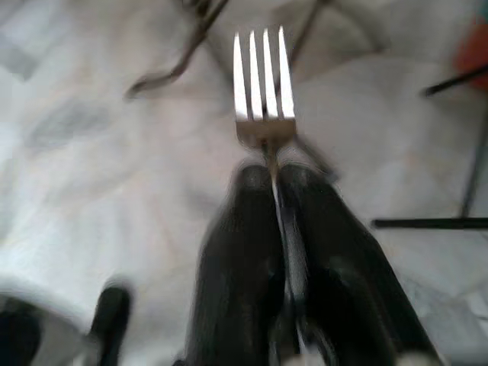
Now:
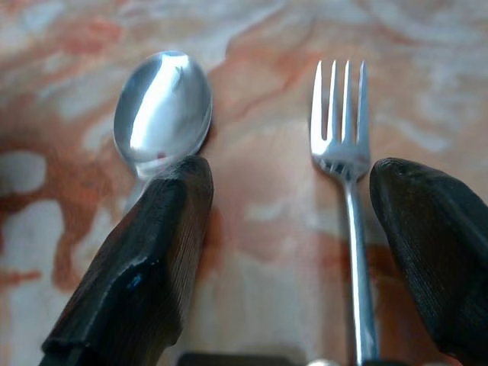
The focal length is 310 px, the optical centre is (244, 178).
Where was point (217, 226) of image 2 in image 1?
out of view
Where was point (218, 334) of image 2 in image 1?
out of view
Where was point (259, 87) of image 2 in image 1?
out of view
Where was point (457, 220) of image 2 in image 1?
on the gripper
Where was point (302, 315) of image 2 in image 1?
out of view
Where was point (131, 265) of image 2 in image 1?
on the gripper
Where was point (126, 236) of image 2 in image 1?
on the gripper
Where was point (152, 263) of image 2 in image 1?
on the gripper
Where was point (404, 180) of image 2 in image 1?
on the gripper
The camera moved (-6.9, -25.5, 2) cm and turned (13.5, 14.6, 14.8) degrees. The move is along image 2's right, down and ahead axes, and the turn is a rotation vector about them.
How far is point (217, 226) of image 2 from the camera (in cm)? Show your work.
In image 1: out of view, so can't triangulate
Depth ≈ 10.4 cm
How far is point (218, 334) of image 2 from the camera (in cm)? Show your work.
In image 1: out of view, so can't triangulate
Depth ≈ 8.6 cm
